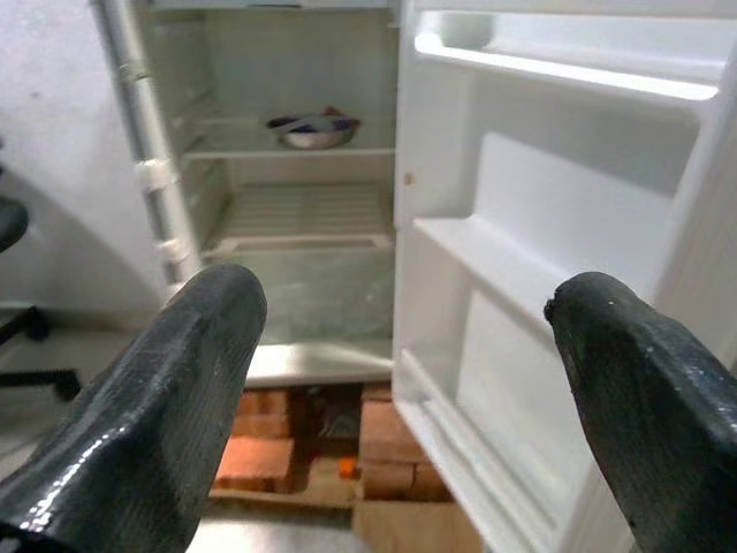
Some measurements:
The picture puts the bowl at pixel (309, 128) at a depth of 29.3in.
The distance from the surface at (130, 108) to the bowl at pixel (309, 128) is 10.3in.
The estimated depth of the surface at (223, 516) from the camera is 33.8in.
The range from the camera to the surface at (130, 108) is 23.5in.
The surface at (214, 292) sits 3.3in from the camera.
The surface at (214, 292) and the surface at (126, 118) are 24.7in apart.
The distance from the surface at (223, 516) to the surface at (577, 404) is 36.9in.
